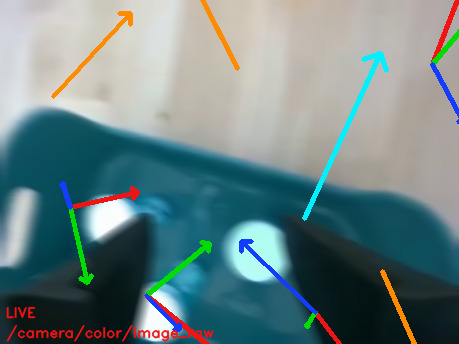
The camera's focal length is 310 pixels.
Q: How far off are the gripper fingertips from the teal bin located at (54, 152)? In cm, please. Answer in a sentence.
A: That's about 11.3 centimeters.
